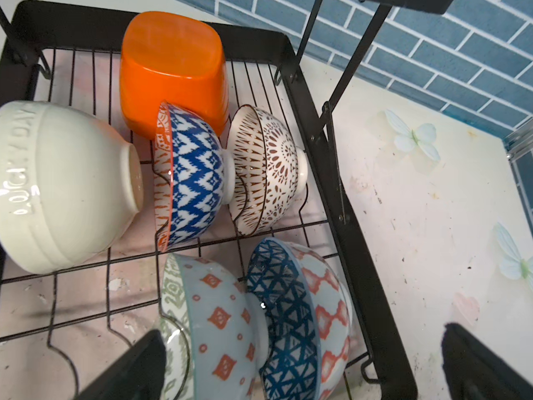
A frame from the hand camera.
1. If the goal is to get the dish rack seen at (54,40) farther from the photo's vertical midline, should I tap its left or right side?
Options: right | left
right
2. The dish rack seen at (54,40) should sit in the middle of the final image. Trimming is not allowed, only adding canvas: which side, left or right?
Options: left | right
left
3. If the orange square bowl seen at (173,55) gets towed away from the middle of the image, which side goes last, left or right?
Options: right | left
right
